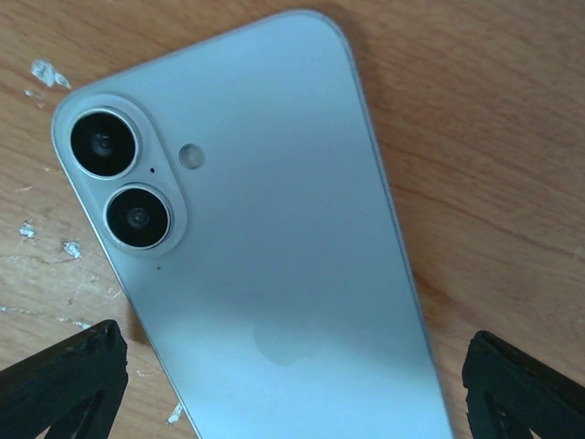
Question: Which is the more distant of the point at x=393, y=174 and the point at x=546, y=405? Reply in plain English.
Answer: Farther: the point at x=393, y=174

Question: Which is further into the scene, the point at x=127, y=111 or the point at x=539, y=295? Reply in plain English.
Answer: The point at x=539, y=295 is the more distant one.

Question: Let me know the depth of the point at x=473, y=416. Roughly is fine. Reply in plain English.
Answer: Somewhere near 9 cm.

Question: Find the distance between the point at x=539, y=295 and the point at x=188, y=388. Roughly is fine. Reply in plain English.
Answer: I get 10 cm.

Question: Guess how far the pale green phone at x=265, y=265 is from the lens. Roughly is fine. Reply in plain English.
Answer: 9 cm or so.

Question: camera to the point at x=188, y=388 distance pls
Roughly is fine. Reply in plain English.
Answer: Around 10 cm.

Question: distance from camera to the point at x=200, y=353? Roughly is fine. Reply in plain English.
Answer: Maybe 10 cm.

